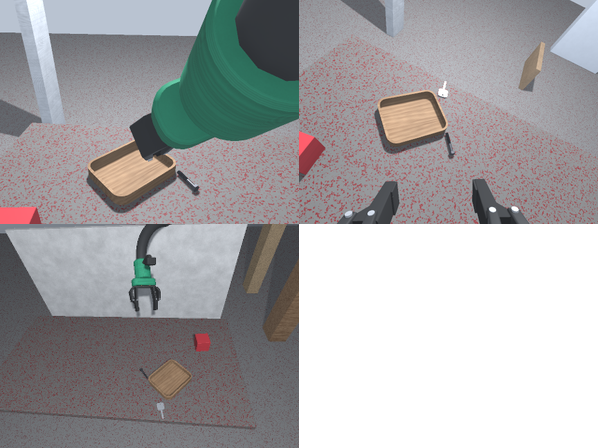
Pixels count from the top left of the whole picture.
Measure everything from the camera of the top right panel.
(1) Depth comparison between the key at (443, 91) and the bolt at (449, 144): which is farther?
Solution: The key
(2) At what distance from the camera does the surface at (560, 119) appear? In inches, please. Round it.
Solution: Roughly 72 in
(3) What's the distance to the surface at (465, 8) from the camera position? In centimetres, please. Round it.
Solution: Roughly 252 cm
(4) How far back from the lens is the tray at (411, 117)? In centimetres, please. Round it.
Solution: Roughly 44 cm
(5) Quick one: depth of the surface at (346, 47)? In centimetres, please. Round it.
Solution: Roughly 51 cm
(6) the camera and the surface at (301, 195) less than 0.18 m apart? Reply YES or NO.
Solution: NO
